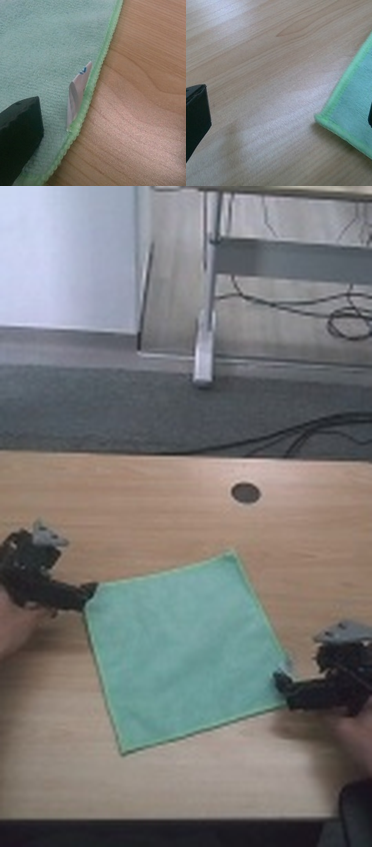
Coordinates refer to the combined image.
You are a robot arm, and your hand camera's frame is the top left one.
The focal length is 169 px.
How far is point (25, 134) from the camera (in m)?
0.071
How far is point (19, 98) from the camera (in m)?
0.096
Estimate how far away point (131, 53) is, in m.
0.122
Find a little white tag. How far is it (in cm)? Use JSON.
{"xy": [77, 93], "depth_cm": 9.0}
